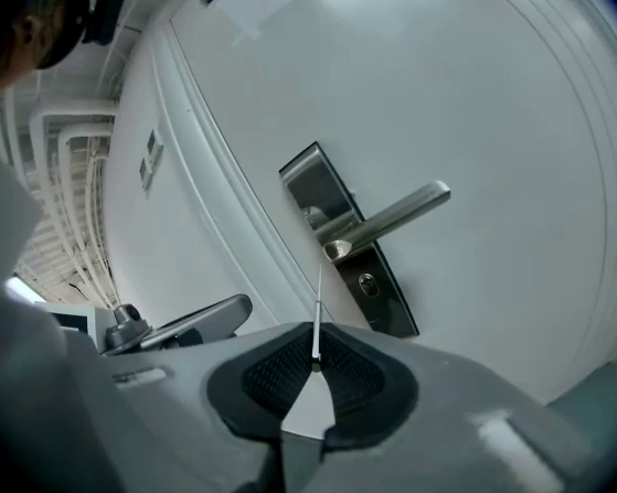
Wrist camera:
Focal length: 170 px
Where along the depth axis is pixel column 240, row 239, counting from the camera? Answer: 27.6 cm.
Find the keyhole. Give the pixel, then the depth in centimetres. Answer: column 369, row 283, 21.7 cm
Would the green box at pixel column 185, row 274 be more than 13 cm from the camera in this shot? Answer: I don't see a green box.
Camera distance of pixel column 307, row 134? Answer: 18.8 cm.
